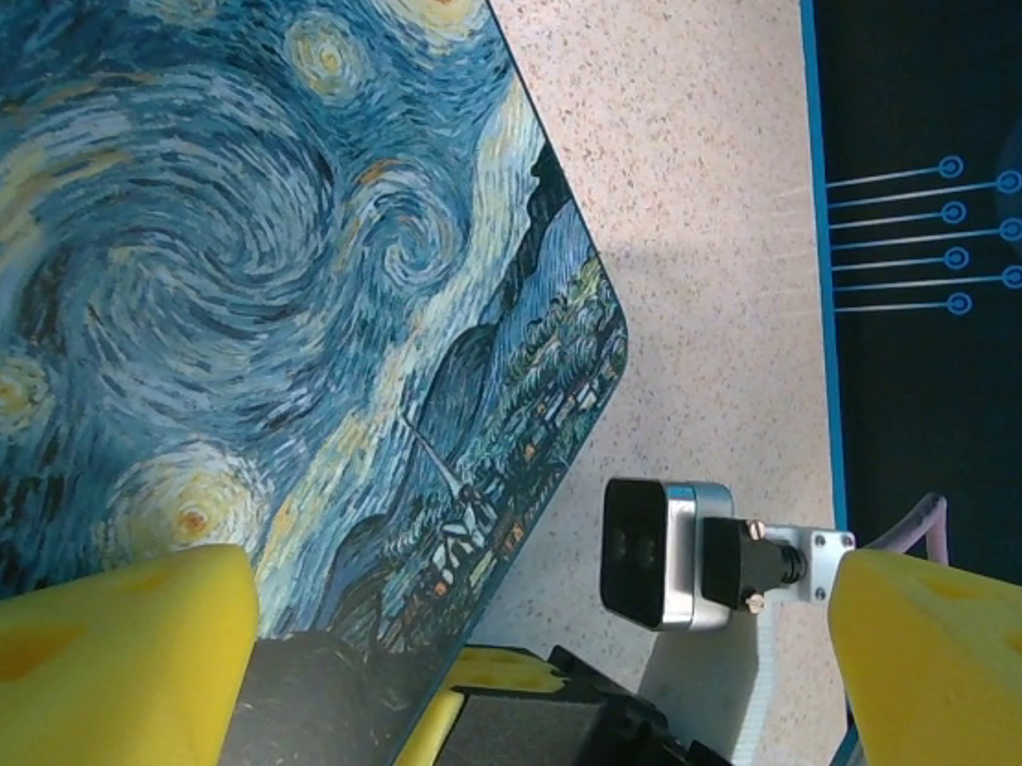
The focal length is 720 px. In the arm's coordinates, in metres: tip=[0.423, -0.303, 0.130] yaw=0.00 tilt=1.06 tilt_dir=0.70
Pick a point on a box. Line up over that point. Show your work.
Box: pixel (218, 251)
Spot straight below the gripper: (339, 548)
Offset right in the picture ≈ -0.025 m
Offset up in the picture ≈ 0.045 m
Picture right, in the arm's axes = (cos(yaw), sin(yaw)) = (cos(0.00), sin(0.00)) = (1.000, 0.000)
Picture up, in the arm's axes = (-sin(yaw), cos(yaw)) = (0.000, 1.000)
Move = offset right * picture right + offset up * picture up = -0.025 * (1.000, 0.000) + 0.045 * (0.000, 1.000) = (-0.025, 0.045) m
Target = tip + move = (0.423, -0.303) + (-0.025, 0.045) = (0.398, -0.258) m
Length of the move = sqrt((-0.025)^2 + 0.045^2) = 0.051 m
Lined up already (within 0.02 m)? 0.051 >= 0.02, so no
